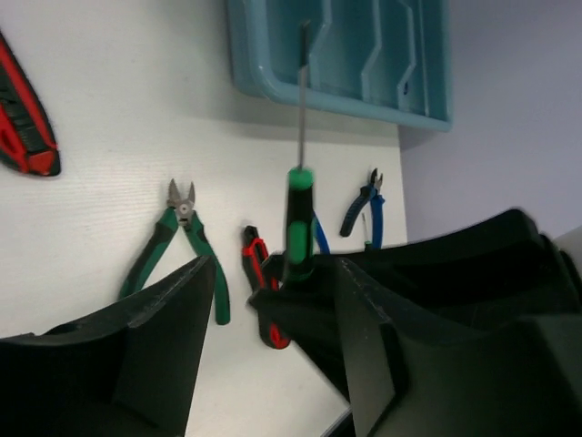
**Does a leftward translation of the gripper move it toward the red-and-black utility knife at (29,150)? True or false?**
true

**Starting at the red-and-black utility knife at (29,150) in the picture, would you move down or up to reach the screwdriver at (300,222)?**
down

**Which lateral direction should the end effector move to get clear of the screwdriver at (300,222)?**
left

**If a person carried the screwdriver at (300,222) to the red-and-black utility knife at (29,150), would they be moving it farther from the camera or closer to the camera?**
farther

